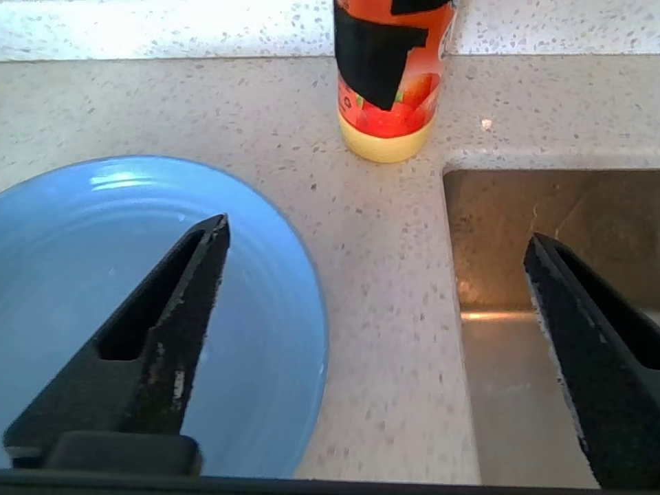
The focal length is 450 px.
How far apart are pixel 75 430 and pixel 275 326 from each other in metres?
0.135

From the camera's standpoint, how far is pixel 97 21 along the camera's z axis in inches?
11.79

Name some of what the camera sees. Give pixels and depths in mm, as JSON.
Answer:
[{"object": "blue plate", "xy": [65, 288], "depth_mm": 220}]

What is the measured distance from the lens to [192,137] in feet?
0.916

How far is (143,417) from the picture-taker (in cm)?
7.2

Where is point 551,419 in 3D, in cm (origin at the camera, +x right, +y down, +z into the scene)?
(18.6, 14.4, 37.0)

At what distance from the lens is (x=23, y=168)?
0.883 feet

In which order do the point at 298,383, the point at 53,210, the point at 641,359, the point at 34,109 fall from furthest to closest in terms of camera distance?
the point at 34,109 → the point at 53,210 → the point at 298,383 → the point at 641,359

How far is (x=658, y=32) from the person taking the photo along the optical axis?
0.969 ft

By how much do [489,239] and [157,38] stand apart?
0.272 m

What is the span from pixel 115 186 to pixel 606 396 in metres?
0.234

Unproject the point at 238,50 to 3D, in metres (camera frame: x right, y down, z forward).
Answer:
(-0.063, -0.136, 0.312)

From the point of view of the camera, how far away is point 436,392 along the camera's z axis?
19.1cm

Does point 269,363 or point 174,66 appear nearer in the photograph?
point 269,363

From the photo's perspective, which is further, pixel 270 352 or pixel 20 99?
pixel 20 99

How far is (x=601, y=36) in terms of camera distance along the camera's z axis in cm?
29.8

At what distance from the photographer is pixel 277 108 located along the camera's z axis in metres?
0.290

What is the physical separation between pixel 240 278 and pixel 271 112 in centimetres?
12.5
